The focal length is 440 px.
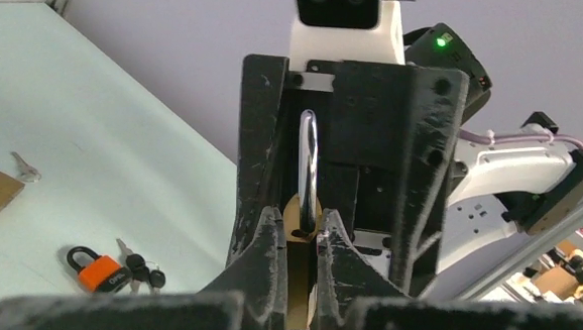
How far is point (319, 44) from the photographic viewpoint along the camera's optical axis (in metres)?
0.223

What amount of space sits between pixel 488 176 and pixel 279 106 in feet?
0.844

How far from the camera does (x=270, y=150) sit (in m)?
0.189

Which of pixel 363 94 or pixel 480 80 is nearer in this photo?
pixel 363 94

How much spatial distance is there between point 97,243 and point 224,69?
438mm

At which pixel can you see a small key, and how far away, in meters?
(25, 166), 0.562 meters

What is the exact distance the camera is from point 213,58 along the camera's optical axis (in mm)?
858

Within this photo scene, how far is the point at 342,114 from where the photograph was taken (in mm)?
206

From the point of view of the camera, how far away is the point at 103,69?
0.823 m

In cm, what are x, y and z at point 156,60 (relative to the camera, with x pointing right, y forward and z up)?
(-27.3, 89.3, 21.3)

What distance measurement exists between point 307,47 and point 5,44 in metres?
0.685

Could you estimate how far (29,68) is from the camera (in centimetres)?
70.4

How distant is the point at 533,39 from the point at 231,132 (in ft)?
1.896

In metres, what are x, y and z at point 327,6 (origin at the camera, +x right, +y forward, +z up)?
(0.017, 0.207, 0.076)

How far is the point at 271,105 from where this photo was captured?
0.197m

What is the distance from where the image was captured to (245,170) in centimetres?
18.7

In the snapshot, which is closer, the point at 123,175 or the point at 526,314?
the point at 526,314

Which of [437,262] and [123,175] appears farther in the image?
[123,175]
